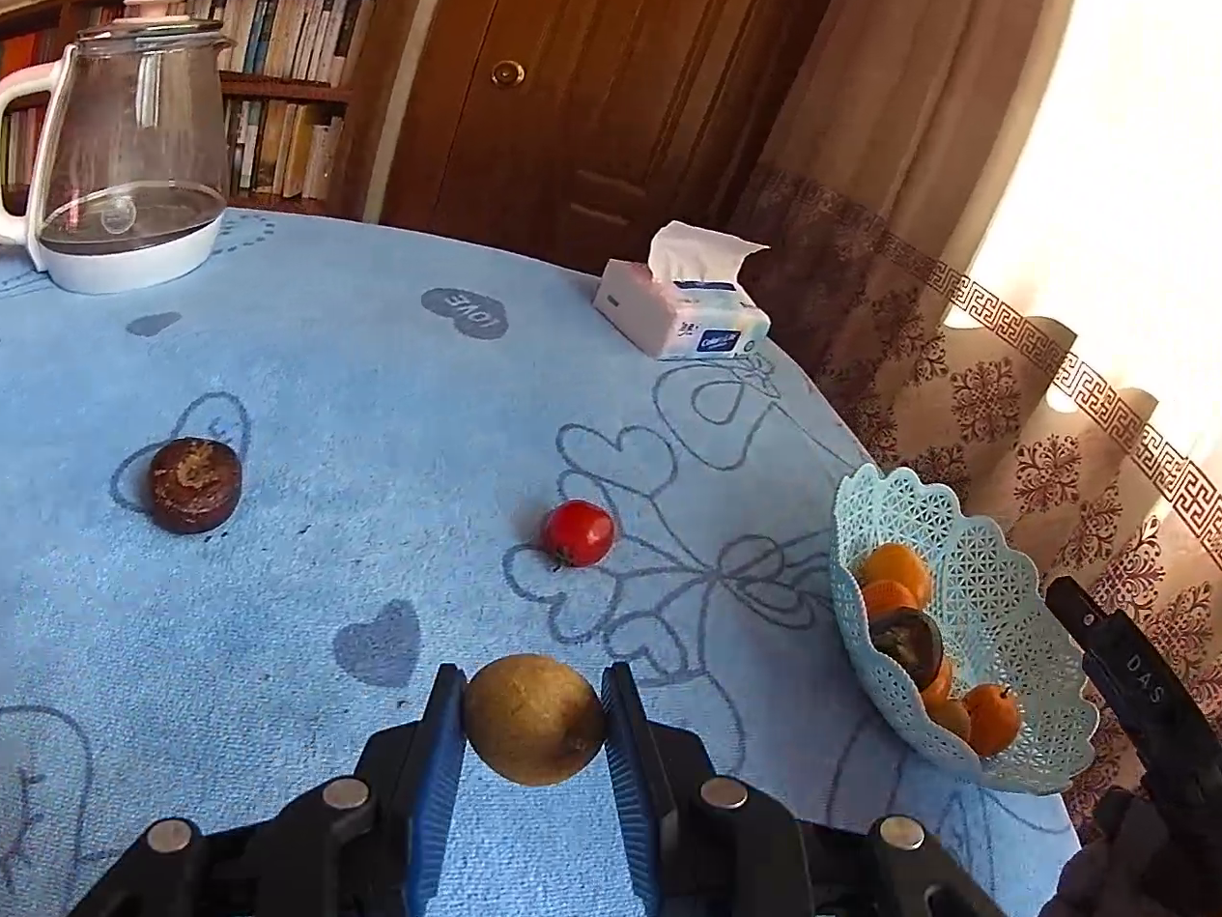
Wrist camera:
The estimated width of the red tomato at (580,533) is 2.9cm.
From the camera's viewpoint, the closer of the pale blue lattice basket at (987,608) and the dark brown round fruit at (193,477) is the dark brown round fruit.
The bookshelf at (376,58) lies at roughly 89.6cm from the camera.
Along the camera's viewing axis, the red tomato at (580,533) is 24.4cm out.
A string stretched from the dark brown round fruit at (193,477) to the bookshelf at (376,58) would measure 118.2cm.
